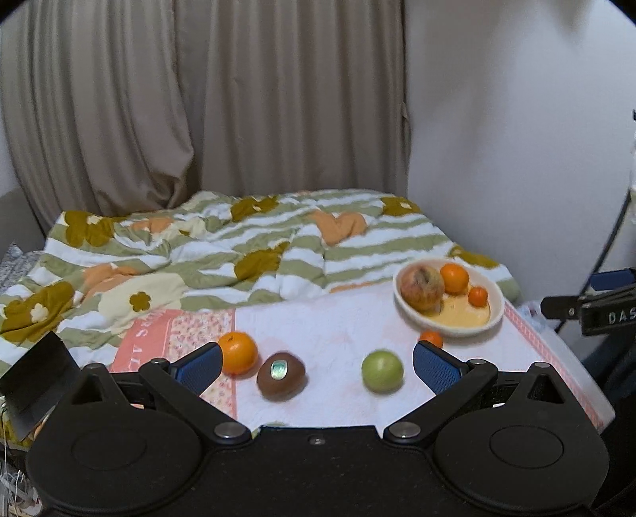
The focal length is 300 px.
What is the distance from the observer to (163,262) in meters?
0.916

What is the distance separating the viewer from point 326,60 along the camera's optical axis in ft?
3.765

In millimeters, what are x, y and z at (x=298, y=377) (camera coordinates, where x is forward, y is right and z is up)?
(339, -23, -118)

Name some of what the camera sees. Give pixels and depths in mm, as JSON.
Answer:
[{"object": "kiwi", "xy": [281, 375], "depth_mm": 329}]

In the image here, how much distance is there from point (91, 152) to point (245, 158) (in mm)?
807

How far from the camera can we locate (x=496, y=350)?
38.4 cm

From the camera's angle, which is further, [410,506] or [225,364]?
[225,364]

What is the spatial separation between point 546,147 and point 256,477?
1007mm

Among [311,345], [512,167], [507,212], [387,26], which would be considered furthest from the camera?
[387,26]

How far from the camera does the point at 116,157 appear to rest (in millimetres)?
1070

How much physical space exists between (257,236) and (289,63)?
85.9 cm

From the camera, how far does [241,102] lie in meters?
1.210

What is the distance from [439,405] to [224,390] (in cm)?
33.5

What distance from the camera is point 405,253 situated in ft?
3.115

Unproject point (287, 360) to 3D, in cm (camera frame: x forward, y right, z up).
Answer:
(34.4, -3.7, -10.0)

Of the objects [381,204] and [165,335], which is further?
[381,204]

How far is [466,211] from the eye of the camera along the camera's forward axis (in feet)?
3.609

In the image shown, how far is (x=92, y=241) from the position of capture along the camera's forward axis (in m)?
0.871
